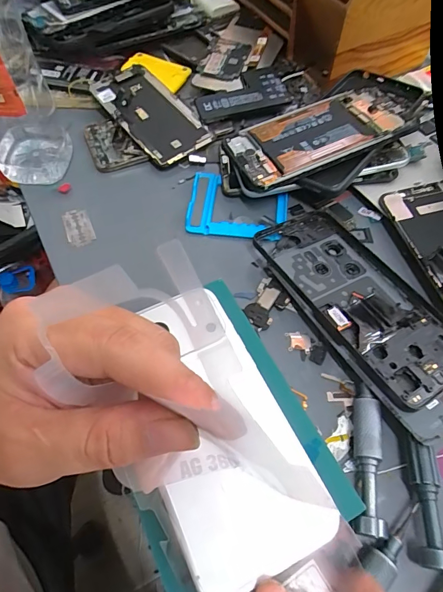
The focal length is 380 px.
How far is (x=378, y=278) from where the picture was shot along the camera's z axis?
0.293 metres

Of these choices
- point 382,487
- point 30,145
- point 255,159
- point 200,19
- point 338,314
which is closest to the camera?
point 382,487

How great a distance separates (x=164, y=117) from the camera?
37.5 cm

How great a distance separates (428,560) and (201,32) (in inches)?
20.92

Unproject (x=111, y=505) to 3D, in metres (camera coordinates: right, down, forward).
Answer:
(-0.248, 0.470, 0.866)

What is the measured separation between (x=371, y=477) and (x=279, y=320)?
11.2 centimetres

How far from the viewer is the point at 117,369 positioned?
13.6 centimetres

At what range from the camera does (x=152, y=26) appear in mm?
444

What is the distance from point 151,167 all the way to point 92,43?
190mm

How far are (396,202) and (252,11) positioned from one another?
0.314m

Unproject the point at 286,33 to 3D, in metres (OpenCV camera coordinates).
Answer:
(0.073, -0.290, 0.427)

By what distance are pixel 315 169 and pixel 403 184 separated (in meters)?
0.082

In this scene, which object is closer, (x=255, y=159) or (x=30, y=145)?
(x=255, y=159)

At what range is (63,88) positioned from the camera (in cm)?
42.0

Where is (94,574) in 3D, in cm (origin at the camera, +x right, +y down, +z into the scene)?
(-26.3, 57.7, 79.9)

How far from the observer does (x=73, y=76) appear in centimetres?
42.3

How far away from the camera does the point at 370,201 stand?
328mm

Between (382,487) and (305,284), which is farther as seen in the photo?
(305,284)

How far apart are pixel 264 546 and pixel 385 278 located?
20.2 centimetres

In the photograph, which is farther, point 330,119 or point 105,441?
point 330,119

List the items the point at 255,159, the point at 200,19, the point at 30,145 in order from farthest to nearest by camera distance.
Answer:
the point at 200,19, the point at 30,145, the point at 255,159

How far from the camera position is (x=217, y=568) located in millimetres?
182

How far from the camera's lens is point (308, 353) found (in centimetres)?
26.5
